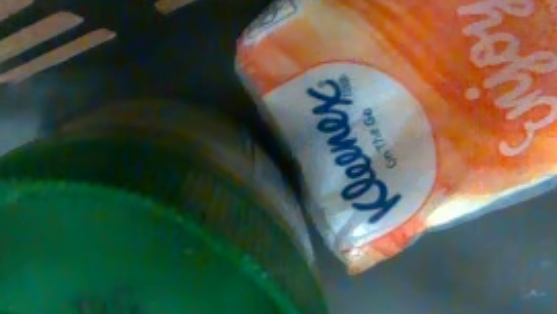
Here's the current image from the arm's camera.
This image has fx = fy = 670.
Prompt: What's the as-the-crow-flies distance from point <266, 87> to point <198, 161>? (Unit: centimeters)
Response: 3.5

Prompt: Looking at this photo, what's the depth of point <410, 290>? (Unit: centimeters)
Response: 16.3

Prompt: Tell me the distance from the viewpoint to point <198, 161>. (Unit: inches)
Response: 3.8

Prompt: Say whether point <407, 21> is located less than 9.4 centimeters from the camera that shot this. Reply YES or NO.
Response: NO

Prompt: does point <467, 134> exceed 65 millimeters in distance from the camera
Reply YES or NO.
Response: YES

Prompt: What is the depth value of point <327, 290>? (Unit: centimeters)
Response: 16.2

